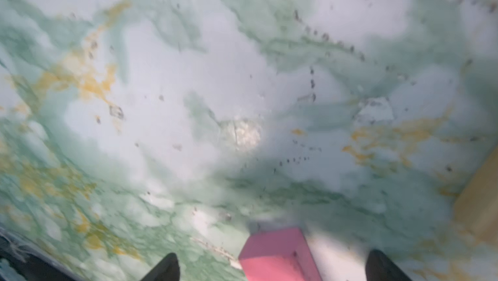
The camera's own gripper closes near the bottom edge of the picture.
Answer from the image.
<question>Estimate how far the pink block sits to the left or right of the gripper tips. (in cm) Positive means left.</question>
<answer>-0.4</answer>
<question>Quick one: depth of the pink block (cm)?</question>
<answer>9.3</answer>
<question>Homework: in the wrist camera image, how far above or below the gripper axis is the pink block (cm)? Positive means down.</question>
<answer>-0.2</answer>
